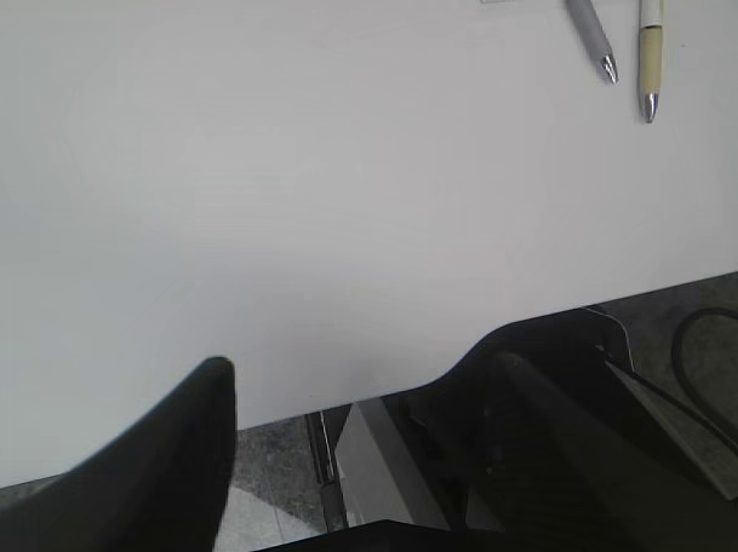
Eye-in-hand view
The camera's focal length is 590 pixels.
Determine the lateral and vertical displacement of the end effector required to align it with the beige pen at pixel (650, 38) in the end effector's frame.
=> Right by 17 cm / up by 6 cm
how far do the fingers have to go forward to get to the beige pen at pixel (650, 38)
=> Roughly 27 cm
